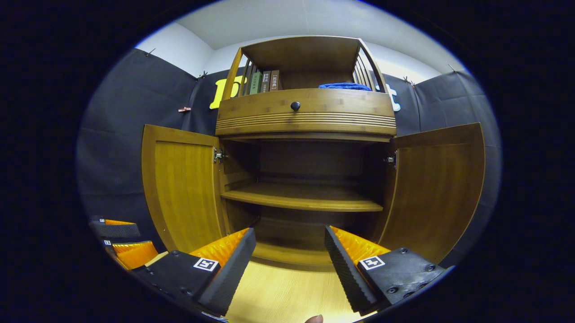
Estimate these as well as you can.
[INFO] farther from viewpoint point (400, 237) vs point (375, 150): Point (375, 150).
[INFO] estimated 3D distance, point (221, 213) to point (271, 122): 37.3 cm.
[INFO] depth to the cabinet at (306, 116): 34.2 cm.
